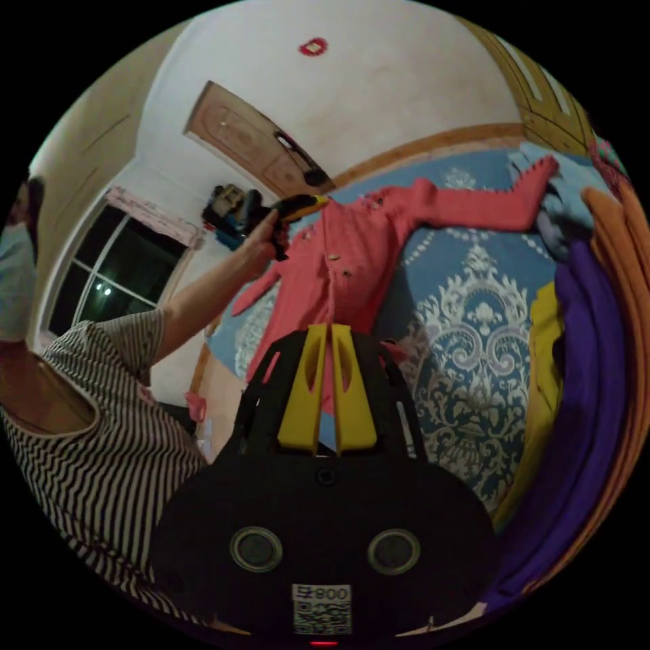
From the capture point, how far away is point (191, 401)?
2.13m

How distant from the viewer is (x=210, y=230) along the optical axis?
2.64m

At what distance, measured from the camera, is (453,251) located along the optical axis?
13.00 inches

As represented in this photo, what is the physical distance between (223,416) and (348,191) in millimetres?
2372

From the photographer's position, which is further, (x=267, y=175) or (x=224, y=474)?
(x=267, y=175)

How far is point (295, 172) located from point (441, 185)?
2.28 meters

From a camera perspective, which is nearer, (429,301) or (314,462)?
(314,462)

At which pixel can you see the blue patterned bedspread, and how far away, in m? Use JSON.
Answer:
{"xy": [473, 379], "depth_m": 0.233}

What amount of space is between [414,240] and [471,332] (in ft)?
0.89

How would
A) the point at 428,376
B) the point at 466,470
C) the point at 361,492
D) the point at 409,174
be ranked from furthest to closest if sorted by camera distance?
the point at 409,174 → the point at 428,376 → the point at 466,470 → the point at 361,492

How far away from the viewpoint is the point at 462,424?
217 millimetres

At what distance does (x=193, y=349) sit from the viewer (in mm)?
2742

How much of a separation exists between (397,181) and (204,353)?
132.66 inches

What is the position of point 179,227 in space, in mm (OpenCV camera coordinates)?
(-2396, -1725, 2332)

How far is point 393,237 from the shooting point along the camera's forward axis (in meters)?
0.43

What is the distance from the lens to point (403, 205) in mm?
444

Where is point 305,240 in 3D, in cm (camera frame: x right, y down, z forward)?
(-7.1, -37.6, 73.2)

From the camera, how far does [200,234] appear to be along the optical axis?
261.5 centimetres
